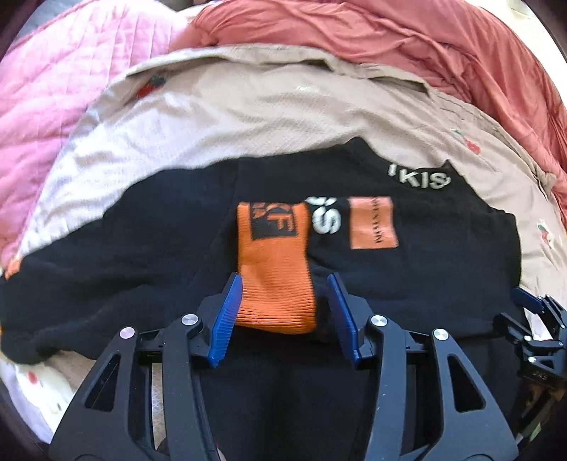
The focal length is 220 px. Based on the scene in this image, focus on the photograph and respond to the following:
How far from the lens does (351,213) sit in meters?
0.16

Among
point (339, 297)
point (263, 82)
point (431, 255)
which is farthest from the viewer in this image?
point (263, 82)

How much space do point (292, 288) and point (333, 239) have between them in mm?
48

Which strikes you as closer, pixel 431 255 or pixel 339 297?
pixel 339 297

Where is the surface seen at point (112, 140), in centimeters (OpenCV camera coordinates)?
(-22.1, -11.2, 20.4)

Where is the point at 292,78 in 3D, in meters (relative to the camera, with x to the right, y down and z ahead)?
(0.016, -0.237, 0.293)

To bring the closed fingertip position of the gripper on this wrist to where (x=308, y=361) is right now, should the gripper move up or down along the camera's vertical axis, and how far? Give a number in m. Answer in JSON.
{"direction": "down", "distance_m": 0.047}

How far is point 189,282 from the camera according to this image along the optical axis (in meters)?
0.12

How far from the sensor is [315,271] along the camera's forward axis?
0.459 ft

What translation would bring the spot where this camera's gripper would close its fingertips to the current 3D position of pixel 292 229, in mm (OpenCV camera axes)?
(7, -33, 15)

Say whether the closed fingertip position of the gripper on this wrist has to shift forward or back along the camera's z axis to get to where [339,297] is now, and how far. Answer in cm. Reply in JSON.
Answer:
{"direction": "back", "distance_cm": 3.5}

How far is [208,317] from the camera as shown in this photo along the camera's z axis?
80 millimetres

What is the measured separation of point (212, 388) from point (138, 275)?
0.08 metres

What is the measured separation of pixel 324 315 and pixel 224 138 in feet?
0.63

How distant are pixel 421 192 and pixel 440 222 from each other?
0.04 metres

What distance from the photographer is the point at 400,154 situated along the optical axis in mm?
229

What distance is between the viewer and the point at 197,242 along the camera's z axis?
140 mm

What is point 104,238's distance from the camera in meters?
0.13

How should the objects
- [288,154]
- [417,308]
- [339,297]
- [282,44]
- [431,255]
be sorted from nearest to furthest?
[339,297] → [417,308] → [431,255] → [288,154] → [282,44]

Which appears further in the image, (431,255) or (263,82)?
(263,82)

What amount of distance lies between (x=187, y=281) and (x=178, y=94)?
0.27 meters

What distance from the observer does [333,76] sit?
0.32 metres

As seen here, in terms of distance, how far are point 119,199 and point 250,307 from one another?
0.467 ft

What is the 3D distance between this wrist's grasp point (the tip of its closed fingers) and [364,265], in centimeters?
6.2

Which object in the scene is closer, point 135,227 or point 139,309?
point 139,309

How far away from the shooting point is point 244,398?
95mm

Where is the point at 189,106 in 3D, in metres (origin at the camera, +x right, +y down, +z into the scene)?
(-0.122, -0.157, 0.237)
